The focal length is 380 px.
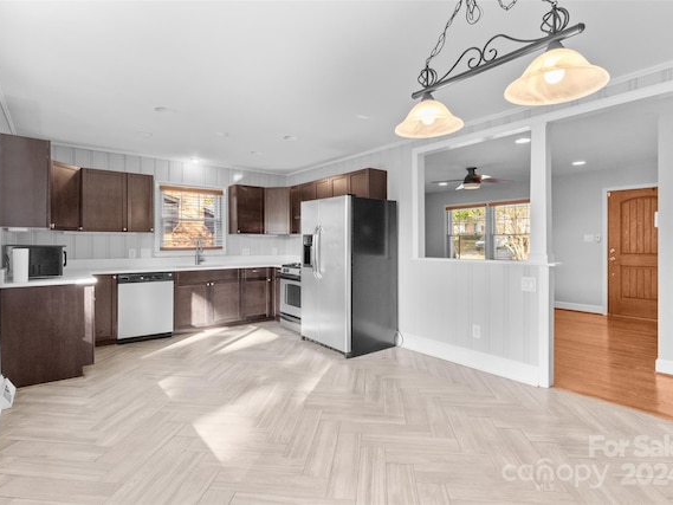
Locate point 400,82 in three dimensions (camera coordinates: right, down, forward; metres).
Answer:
(0.49, -1.32, 2.97)

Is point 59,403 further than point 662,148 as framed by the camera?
No

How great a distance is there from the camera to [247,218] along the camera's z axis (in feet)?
19.7

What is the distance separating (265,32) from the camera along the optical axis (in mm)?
2294

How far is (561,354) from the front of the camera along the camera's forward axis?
4.30 m

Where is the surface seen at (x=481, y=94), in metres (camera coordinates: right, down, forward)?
(1.20, -1.31, 3.19)

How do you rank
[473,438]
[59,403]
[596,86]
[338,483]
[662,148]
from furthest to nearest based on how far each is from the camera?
[662,148] → [59,403] → [473,438] → [338,483] → [596,86]

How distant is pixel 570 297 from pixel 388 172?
4564 mm

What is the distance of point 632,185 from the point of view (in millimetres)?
6111

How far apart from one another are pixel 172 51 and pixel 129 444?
2.51 metres

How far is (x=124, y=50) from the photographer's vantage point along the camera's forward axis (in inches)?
98.2

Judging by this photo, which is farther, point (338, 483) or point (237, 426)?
point (237, 426)

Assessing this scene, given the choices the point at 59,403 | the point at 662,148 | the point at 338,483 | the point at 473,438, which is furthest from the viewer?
the point at 662,148

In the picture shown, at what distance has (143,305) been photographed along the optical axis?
467cm

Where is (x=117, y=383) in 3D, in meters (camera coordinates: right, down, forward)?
(-1.91, 1.15, 3.33)

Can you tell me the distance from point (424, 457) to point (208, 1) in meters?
2.76

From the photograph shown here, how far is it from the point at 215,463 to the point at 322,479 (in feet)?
2.03

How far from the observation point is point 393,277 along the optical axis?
4.63 m

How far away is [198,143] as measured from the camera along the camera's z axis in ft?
15.5

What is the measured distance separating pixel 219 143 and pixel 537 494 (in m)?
4.51

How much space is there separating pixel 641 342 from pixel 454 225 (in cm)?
457

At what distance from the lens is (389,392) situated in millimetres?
3185

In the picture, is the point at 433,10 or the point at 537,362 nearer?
the point at 433,10
